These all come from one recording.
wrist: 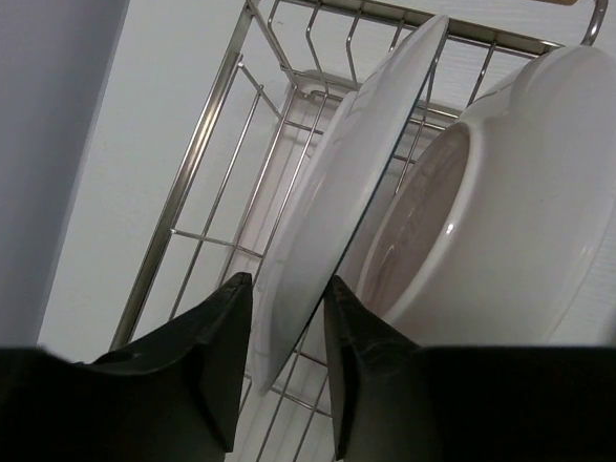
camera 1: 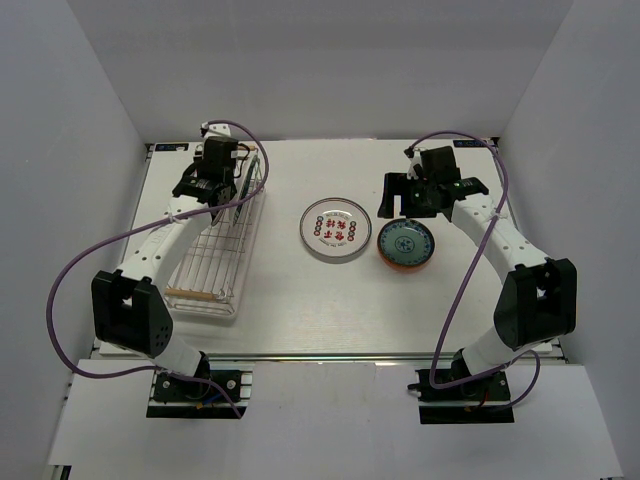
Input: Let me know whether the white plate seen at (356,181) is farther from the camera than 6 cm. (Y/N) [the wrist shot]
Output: Y
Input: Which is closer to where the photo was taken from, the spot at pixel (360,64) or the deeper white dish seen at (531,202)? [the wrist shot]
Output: deeper white dish seen at (531,202)
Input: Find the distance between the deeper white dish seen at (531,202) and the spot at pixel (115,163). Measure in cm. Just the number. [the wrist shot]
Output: 38.7
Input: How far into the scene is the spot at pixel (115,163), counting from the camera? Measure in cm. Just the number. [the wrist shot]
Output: 40.8
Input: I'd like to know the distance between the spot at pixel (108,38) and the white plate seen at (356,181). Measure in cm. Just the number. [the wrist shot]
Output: 41.1
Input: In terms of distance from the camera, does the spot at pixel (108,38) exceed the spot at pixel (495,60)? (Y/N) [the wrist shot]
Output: Y
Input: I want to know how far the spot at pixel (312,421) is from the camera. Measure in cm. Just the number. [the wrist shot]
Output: 33.1
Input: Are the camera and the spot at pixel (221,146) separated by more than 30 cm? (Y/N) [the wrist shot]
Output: Y
